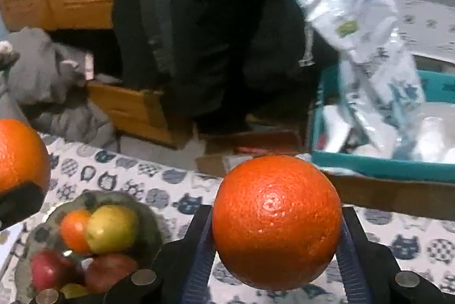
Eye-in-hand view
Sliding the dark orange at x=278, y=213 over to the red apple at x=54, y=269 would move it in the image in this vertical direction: down.
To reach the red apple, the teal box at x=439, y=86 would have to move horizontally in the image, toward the left.
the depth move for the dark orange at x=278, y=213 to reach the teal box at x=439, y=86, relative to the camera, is farther
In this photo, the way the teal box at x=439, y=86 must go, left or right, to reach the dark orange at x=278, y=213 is left.
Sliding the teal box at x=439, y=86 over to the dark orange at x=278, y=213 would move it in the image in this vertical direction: down.
